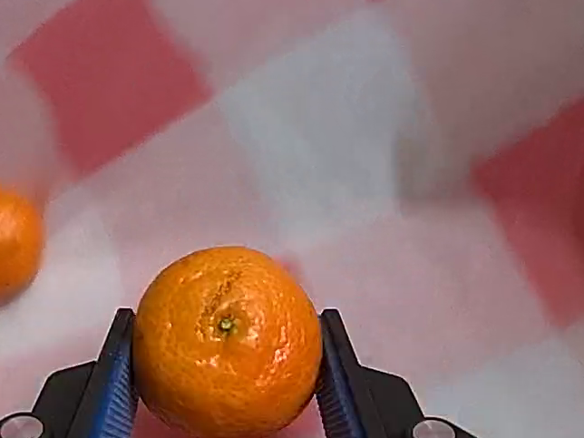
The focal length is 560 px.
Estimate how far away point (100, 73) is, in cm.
17.4
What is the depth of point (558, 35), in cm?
12.4
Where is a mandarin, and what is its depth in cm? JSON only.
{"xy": [228, 342], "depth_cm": 9.3}
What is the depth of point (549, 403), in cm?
10.7
